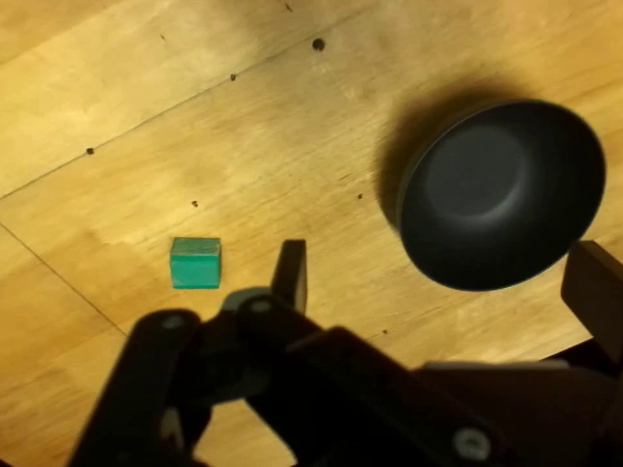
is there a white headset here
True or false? False
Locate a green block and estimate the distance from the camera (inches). (195, 265), 17 inches
